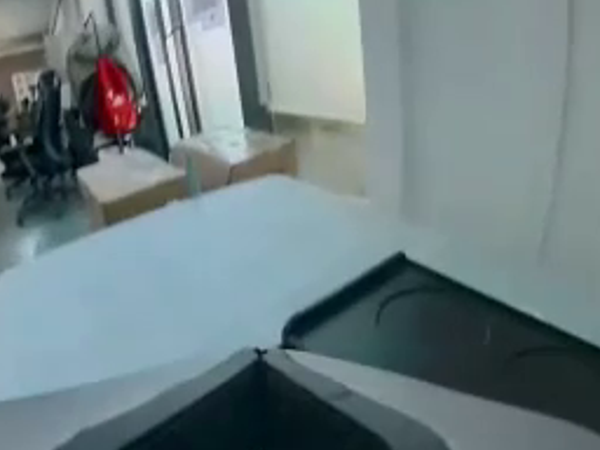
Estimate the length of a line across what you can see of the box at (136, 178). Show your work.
True size ≈ 29.5 cm
Edge pixels: (85, 194), (175, 167)
Apparent size = √((175 - 85)² + (194 - 167)²) = 94 px
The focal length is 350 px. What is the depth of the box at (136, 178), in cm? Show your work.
Distance = focal length · true size / apparent size = 350 · 29.5 / 94 = 109.8 cm
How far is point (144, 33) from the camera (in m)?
2.738
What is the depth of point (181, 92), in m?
2.351
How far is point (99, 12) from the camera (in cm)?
329.1
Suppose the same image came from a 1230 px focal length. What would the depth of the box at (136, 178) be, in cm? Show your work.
Distance = focal length · true size / apparent size = 1230 · 29.5 / 94 = 386.0 cm
